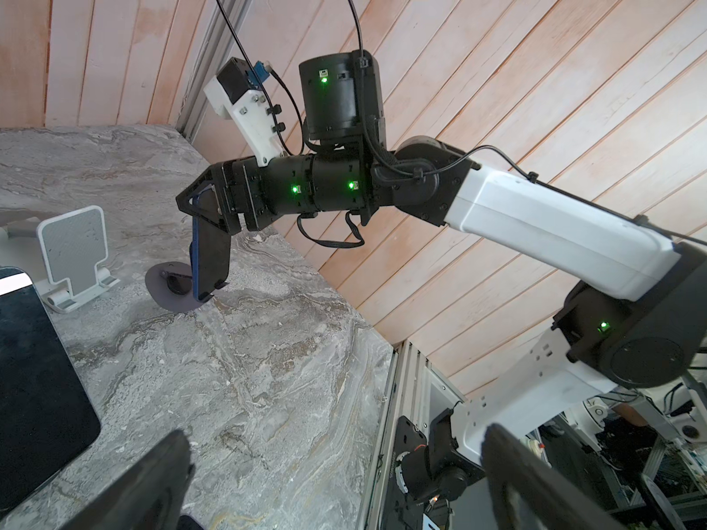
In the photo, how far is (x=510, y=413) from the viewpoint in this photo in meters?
0.376

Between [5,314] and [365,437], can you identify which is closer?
[5,314]

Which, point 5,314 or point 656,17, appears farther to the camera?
point 656,17

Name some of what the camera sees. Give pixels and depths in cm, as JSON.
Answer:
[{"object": "phone", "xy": [210, 257], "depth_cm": 35.7}]

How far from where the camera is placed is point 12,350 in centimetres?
19.1

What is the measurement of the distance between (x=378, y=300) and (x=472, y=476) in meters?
0.399

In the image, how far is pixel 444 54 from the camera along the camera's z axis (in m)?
0.553

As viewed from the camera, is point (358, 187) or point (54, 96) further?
point (54, 96)

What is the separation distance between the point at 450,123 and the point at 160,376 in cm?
61.6

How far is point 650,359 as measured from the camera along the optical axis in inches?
11.19

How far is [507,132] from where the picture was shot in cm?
57.5

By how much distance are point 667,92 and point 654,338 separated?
0.446 m

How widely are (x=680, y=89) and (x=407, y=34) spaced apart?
1.413ft

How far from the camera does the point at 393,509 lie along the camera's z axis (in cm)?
43.9

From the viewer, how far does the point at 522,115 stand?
56.0 centimetres

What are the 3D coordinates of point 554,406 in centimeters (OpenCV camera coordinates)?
(23.0, 15.3, 35.4)

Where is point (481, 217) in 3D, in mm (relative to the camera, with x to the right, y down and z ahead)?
(115, -39, 279)

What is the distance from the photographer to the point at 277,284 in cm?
57.4
